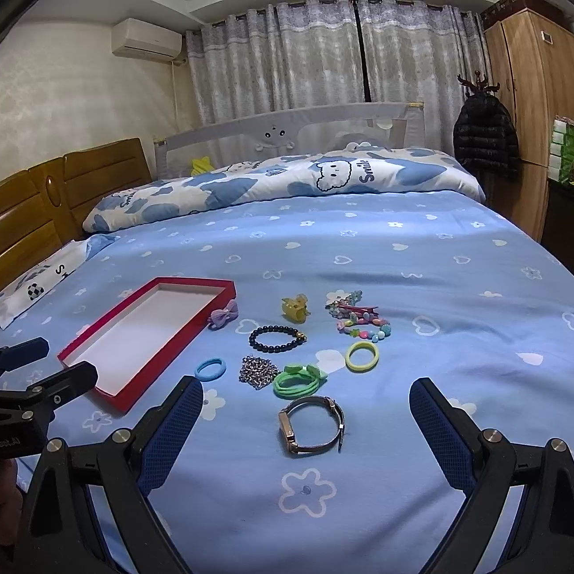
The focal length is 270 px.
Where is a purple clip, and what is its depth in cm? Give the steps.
Position in the image: (218, 317)
Edges: (208, 324), (237, 306)
Apparent size = sqrt((237 - 208)^2 + (324 - 306)^2) = 34 px
Physical size: about 5.2 cm
Distance from the camera = focal length * physical size / apparent size = 270 * 5.2 / 34 = 41.3 cm
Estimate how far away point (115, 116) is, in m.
1.271
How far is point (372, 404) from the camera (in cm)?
24.0
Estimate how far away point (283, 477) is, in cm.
18.5
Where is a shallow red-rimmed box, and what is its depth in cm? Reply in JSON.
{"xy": [133, 343], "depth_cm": 37.3}
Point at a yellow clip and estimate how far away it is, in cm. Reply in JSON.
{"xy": [294, 309], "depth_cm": 37.8}
